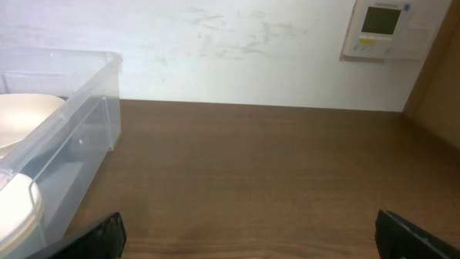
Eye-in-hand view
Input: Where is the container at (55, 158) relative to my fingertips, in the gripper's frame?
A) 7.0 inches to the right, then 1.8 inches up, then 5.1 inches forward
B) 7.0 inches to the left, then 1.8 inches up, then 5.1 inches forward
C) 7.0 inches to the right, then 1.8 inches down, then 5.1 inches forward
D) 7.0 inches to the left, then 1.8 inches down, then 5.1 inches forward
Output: D
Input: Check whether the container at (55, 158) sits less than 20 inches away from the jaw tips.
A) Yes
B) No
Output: A
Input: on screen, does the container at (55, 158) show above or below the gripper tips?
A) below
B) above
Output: B
